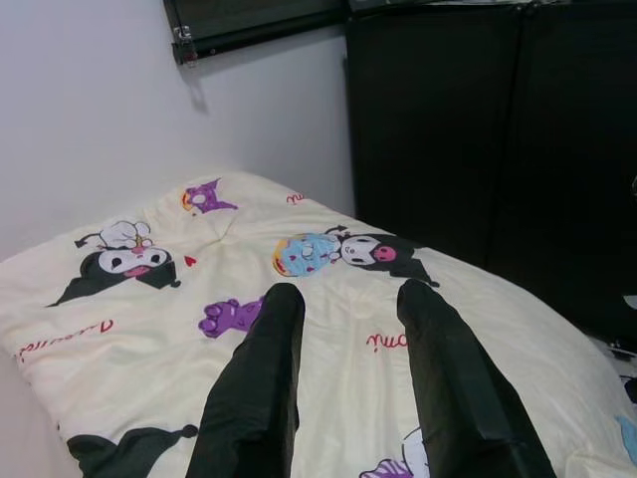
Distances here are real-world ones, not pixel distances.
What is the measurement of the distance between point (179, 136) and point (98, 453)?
67.5 centimetres

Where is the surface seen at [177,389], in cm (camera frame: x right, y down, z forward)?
(-18.4, 19.1, 51.8)

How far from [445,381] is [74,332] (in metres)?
0.684

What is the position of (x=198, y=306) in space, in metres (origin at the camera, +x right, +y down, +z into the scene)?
(-0.197, 0.106, 0.651)

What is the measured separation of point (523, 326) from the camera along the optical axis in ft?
1.912

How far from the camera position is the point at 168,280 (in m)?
0.711

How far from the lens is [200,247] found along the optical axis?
79.4cm

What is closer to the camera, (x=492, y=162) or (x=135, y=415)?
(x=135, y=415)

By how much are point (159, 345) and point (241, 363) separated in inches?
22.46

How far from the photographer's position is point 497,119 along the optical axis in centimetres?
98.4

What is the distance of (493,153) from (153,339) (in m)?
0.893

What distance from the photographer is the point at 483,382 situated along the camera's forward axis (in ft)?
0.231

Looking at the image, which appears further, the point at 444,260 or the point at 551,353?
the point at 444,260

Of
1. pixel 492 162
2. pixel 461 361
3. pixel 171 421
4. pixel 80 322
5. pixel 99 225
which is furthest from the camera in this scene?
pixel 492 162

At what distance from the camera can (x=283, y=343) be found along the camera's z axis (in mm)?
77

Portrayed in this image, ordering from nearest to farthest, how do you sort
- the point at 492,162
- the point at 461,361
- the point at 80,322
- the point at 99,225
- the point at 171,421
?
the point at 461,361 → the point at 171,421 → the point at 80,322 → the point at 99,225 → the point at 492,162

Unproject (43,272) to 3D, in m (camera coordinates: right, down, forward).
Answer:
(-0.502, 0.057, 0.731)

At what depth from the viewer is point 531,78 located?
0.891 meters

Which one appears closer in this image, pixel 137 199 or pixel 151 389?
pixel 151 389

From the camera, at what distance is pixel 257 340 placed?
78 millimetres

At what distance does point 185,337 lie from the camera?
595mm

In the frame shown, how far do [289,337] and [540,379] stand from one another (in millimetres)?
534

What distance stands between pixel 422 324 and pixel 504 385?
0.076 ft
